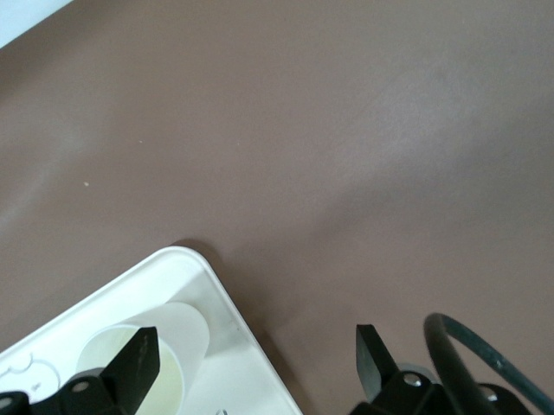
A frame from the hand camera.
Judging from the image, how far is the point at (x=336, y=164) from the cup at (x=177, y=332) (cm)?
Approximately 17.8cm.
camera to the point at (x=151, y=293) distance pls
Use cm.
Approximately 29.5cm.
Is the cup at (x=177, y=332) farther from the camera than the tray at (x=203, y=280)?
No.
When you look at this picture and think about how far things are from the camera, which would you say is nearer, the point at (x=125, y=361) or the point at (x=102, y=107)?
The point at (x=125, y=361).
Need depth of the point at (x=212, y=240) from the camera. Use cm.
Approximately 29.1cm.
How far is the point at (x=336, y=164) from me, looking through this camera (cm)?
Approximately 27.7cm.
